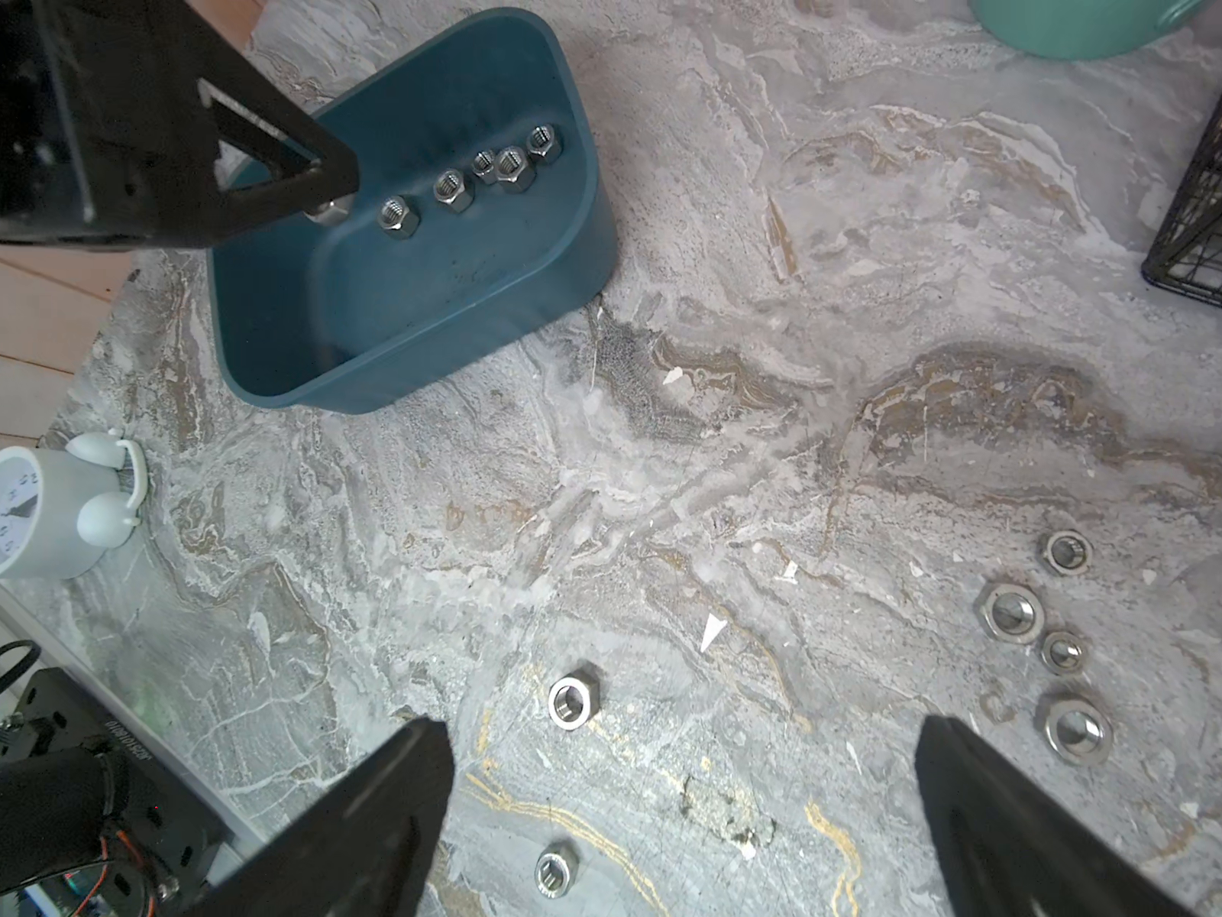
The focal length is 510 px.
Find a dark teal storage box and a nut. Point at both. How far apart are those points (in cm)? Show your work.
Dark teal storage box: pixel (353, 313), depth ≈ 36.1 cm
Nut: pixel (515, 173), depth ≈ 33.5 cm
Gap across the image ≈ 14.6 cm
Depth gap = 36.1 - 33.5 = 2.6 cm
Distance = √(gap across the image² + depth gap²) = √(14.6² + 2.6²) = 14.8 cm
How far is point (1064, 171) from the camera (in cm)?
26.8
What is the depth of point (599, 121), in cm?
34.6
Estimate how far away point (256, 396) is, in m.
0.281
